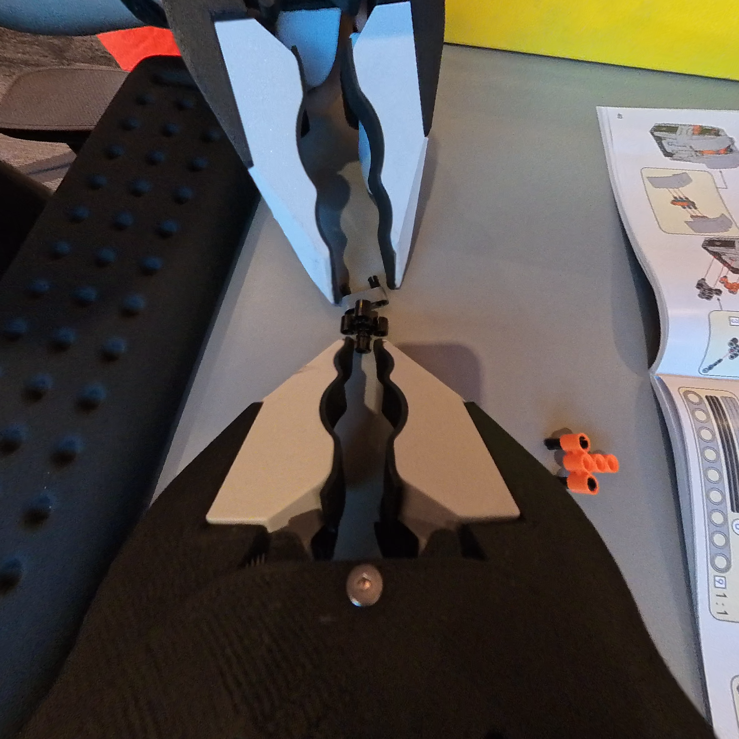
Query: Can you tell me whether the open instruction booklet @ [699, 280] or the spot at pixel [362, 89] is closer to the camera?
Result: The spot at pixel [362, 89].
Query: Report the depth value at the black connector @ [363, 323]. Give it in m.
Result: Approx. 0.149 m.
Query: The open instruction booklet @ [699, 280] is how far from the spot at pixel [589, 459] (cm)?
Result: Approx. 10.8 cm.
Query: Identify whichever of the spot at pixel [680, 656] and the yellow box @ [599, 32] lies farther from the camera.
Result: The yellow box @ [599, 32].
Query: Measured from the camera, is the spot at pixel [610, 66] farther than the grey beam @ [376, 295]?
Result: Yes.
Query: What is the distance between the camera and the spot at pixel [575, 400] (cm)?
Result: Approx. 14.7 cm.
